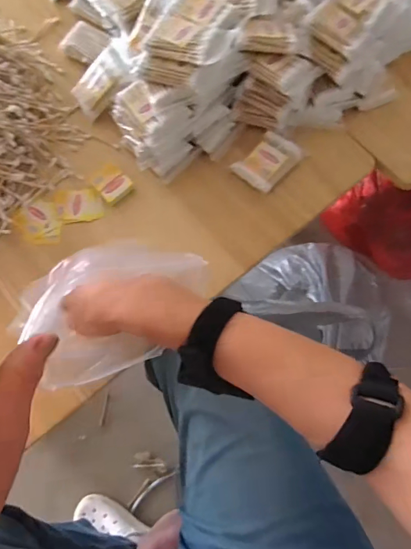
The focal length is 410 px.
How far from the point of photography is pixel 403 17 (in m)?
0.605

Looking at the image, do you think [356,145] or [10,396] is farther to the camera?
[356,145]

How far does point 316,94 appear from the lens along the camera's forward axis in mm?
561

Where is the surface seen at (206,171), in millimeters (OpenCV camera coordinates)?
(-1, -128, 544)

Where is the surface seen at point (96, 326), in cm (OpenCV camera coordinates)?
(-8.9, 4.3, 32.5)

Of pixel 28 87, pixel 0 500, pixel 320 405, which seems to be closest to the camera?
pixel 0 500

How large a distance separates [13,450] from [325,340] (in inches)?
24.34

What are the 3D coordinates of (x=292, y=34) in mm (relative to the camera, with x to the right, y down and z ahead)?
(99, -279, 531)

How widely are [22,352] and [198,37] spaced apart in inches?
15.43

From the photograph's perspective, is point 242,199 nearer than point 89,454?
Yes

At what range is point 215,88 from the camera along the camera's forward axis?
0.517 meters

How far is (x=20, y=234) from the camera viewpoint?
50.1cm

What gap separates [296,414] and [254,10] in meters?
0.468

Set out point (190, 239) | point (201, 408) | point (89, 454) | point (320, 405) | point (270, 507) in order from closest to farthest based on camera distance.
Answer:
point (320, 405), point (270, 507), point (201, 408), point (190, 239), point (89, 454)

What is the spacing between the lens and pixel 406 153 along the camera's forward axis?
58.3cm

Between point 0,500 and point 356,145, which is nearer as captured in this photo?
point 0,500

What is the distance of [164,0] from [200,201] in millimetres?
247

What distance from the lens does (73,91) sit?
1.885 feet

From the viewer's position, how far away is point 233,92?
55.6cm

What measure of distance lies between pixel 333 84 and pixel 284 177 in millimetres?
124

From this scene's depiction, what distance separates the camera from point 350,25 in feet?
1.771

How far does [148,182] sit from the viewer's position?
534 millimetres

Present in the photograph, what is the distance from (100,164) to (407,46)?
1.503 ft
